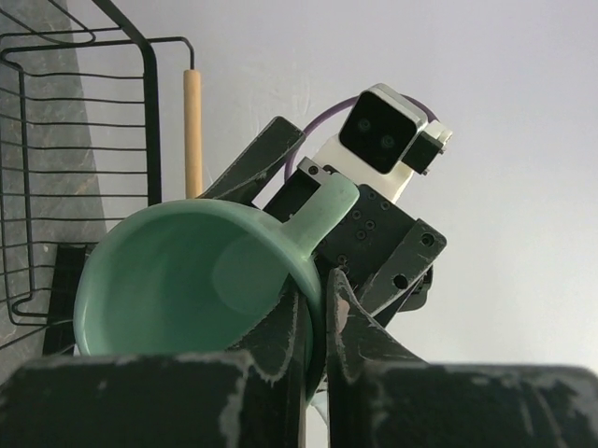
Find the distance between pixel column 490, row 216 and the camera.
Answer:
68.1 cm
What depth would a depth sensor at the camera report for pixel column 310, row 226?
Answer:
12.4 cm
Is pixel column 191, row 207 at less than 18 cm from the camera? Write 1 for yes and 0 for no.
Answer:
1
